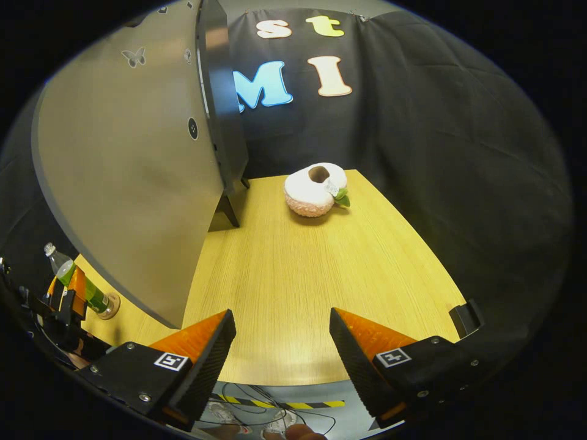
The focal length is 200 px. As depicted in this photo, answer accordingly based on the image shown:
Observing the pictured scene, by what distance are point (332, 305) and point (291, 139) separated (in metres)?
0.745

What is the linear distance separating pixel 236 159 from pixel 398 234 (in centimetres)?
43.6

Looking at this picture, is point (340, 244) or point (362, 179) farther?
point (362, 179)

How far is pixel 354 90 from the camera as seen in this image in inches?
26.89

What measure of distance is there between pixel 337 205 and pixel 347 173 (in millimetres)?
259

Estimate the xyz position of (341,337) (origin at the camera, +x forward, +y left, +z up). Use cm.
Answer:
(10.8, -3.4, -9.0)

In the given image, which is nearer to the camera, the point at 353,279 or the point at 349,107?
the point at 353,279

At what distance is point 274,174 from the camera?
0.834 m

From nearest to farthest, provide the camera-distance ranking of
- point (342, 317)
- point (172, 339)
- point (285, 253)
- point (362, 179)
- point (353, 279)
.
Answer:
point (172, 339)
point (342, 317)
point (353, 279)
point (285, 253)
point (362, 179)

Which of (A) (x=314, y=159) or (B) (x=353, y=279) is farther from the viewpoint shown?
(A) (x=314, y=159)

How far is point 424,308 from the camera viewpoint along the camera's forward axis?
238 mm

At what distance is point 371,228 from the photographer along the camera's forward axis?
428 mm

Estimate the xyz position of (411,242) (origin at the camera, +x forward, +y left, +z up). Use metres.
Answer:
(0.370, -0.260, -0.055)

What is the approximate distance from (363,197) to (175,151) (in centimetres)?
49.7

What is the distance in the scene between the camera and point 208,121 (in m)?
0.306

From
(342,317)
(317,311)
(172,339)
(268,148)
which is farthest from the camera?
(268,148)

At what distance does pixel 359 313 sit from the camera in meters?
0.258

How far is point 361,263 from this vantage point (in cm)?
34.5

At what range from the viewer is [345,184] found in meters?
0.495

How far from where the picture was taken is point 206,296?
0.307 meters

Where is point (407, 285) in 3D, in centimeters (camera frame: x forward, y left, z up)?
(28.6, -20.4, -12.8)

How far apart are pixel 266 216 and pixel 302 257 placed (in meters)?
0.184

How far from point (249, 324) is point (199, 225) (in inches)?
7.45
